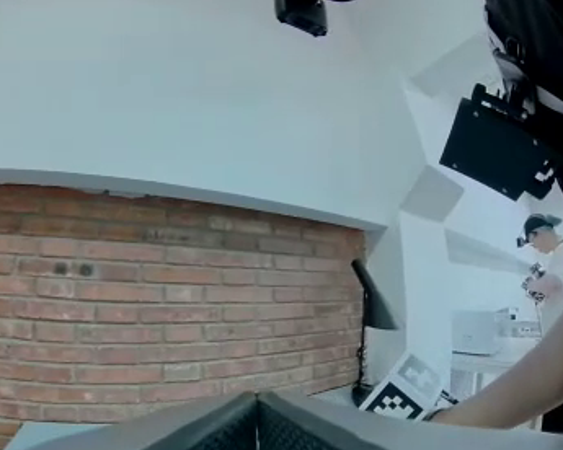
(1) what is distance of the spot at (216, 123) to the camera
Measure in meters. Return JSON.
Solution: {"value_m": 0.720}
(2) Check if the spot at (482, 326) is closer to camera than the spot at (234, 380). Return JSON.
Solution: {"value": false}
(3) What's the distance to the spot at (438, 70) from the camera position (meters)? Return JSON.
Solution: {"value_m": 1.063}
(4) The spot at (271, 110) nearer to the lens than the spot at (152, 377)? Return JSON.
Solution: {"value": false}
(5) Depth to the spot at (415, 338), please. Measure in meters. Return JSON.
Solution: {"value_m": 0.875}
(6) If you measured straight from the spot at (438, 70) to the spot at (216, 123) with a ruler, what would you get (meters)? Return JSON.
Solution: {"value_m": 1.124}
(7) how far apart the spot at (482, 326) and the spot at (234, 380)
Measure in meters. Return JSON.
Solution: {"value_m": 1.422}
